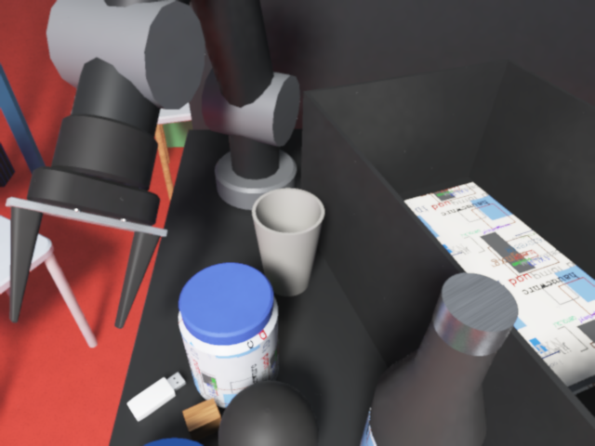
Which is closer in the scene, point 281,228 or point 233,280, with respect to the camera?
point 233,280

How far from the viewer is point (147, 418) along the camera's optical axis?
37.3 cm

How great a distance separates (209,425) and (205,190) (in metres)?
0.328

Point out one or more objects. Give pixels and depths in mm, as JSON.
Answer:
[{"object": "cup", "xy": [288, 249], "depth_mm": 412}, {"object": "USB stick", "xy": [155, 396], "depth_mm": 379}]

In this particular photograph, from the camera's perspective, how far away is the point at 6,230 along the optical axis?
121.1 centimetres

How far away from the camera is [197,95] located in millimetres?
778

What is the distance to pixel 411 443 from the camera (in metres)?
0.221

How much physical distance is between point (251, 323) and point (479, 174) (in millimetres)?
431

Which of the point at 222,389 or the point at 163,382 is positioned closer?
the point at 222,389

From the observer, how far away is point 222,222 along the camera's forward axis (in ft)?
1.824

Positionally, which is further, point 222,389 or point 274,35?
point 274,35

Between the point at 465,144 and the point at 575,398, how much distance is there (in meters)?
0.425

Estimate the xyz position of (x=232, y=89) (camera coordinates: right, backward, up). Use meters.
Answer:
(-0.068, -0.470, 0.141)

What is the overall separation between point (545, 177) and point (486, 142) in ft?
0.322

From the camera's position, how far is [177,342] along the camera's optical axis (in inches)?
16.84

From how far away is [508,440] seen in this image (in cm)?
26.7

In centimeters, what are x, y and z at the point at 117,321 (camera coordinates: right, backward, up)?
(-14.4, -35.6, -7.9)

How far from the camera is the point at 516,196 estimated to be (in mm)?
557
